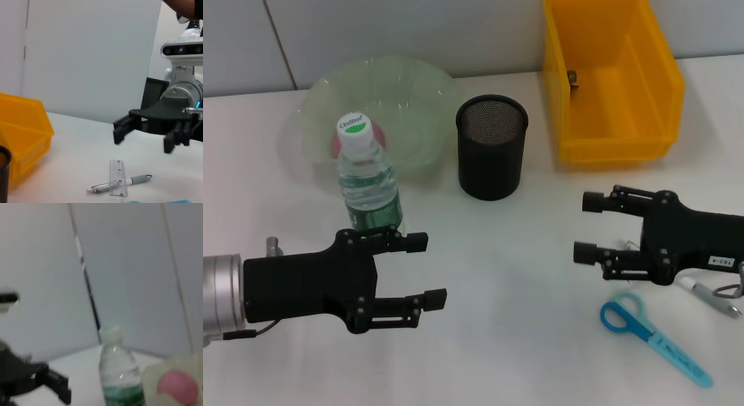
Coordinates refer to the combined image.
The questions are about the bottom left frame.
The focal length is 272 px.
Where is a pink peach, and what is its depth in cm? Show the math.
Position in the image: (177, 385)
Endpoints: (174, 398), (187, 373)
Span in pixels = sqrt((187 - 174)**2 + (398 - 373)**2) = 28 px
Actual span ~ 4.7 cm
Distance from the camera = focal length * actual span / span in pixels = 272 * 4.7 / 28 = 45.7 cm
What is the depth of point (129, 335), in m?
0.839
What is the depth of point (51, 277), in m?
0.910
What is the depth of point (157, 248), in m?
0.633
